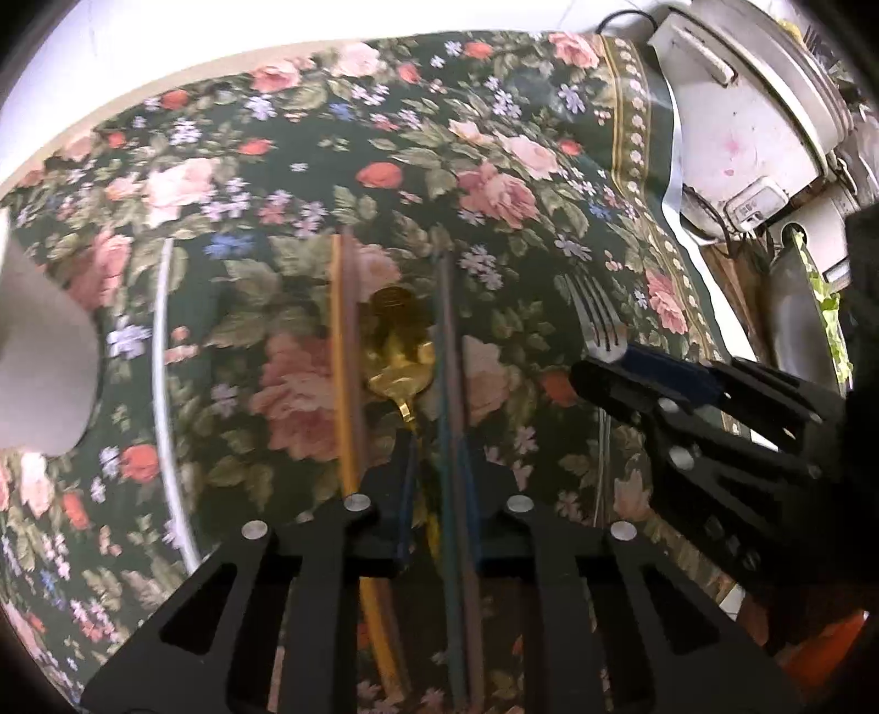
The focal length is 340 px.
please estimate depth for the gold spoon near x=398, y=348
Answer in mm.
The camera is 147 millimeters from the gold spoon near x=398, y=348.

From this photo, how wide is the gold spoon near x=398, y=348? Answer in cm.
It's about 3.2 centimeters across.

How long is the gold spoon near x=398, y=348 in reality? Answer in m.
That's around 0.052 meters.

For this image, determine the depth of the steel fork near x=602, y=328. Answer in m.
About 0.139 meters from the camera.

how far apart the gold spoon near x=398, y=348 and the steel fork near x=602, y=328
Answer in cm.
Roughly 9.2 centimeters in a straight line.

